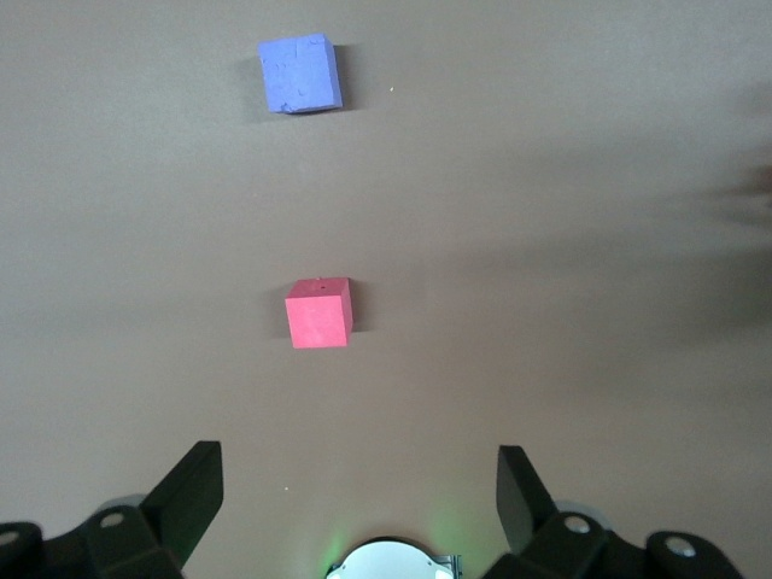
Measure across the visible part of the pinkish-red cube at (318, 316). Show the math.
Real size ≈ 7.7 cm
Opposite edges: (316, 278), (320, 346)
Size in the image = √((320 - 316)² + (346 - 278)²) = 68 px
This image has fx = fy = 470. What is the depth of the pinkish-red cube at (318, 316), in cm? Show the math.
Depth = focal length × real size / size in the image = 470 × 7.7 / 68 = 53.2 cm
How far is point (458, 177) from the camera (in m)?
0.499
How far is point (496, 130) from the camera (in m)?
0.481
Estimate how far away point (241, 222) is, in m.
0.524
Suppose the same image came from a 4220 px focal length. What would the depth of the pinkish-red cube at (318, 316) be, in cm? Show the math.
Depth = focal length × real size / size in the image = 4220 × 7.7 / 68 = 477.9 cm
